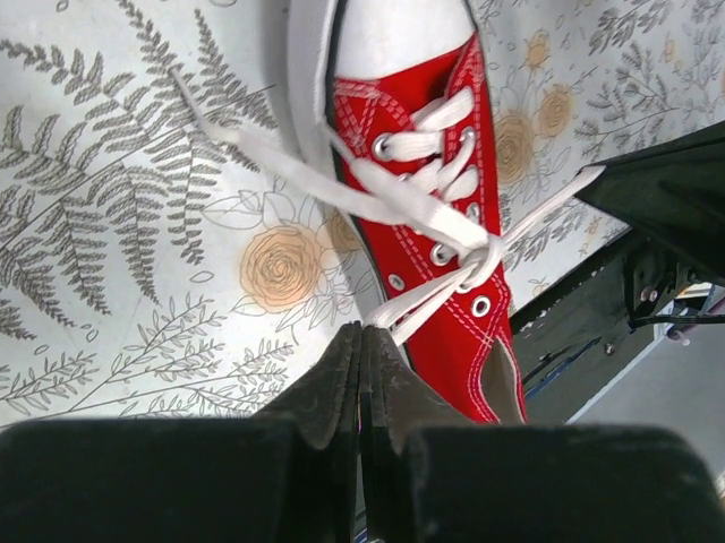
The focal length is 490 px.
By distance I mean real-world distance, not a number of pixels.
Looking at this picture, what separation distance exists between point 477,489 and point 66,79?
184 millimetres

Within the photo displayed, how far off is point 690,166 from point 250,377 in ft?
0.698

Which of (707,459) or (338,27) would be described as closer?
(338,27)

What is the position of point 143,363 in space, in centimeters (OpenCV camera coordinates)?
(-9.0, 3.8, 20.2)

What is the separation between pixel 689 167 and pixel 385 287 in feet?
0.445

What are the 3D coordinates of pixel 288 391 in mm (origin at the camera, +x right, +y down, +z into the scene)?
(-14, 23, 92)

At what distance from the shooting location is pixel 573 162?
0.310 metres

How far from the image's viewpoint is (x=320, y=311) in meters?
0.241

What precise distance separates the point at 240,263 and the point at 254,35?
9.1 cm

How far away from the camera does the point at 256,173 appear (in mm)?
204

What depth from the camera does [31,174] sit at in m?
0.164

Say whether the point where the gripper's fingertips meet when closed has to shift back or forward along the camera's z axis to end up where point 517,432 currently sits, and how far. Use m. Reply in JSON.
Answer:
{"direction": "back", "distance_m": 0.117}

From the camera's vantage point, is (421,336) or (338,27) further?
(421,336)

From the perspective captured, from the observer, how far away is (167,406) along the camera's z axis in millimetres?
213

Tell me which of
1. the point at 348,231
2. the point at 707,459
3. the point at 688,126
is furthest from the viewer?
the point at 707,459

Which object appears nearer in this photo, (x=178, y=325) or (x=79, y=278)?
(x=79, y=278)

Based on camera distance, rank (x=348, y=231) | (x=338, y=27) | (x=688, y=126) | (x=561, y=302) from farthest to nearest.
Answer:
(x=688, y=126), (x=561, y=302), (x=348, y=231), (x=338, y=27)

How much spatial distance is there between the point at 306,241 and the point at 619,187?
142 mm

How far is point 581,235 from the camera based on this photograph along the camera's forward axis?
0.338m

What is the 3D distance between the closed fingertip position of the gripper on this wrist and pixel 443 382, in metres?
0.088

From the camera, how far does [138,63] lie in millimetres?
170

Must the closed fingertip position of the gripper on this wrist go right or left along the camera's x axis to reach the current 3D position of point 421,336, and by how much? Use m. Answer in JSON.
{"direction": "right", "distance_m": 0.025}

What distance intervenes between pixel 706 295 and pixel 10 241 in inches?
21.41

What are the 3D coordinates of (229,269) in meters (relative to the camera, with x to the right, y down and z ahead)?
(-0.057, -0.001, 0.210)

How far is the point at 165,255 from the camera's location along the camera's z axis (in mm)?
194

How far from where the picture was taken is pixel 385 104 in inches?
6.88

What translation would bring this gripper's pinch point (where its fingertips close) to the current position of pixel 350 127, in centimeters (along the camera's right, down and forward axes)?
(-0.6, -7.2, 2.8)
